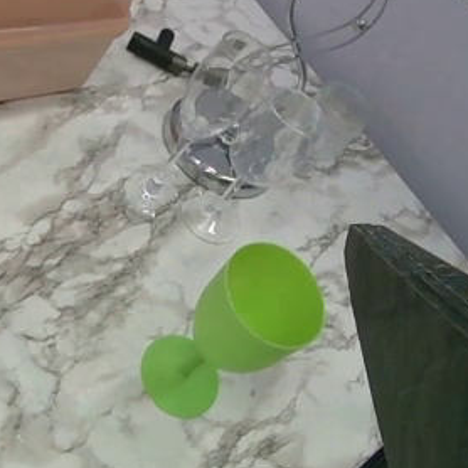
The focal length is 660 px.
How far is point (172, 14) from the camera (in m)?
0.915
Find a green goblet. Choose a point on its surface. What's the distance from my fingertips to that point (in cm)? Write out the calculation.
Where the fingertips would meet: pixel (158, 242), depth: about 14.9 cm
Green goblet: pixel (285, 302), depth: about 51.1 cm
Forward = object depth - fingertip depth = 51.1 - 14.9 = 36.2 cm
Right of the fingertips: about 8.3 cm
Down from the fingertips: about 9.2 cm
Total distance = sqrt(forward^2 + right^2 + down^2) = sqrt(36.2^2 + 8.3^2 + 9.2^2) = 38.3 cm
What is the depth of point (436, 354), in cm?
9.9
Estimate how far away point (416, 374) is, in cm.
10.6
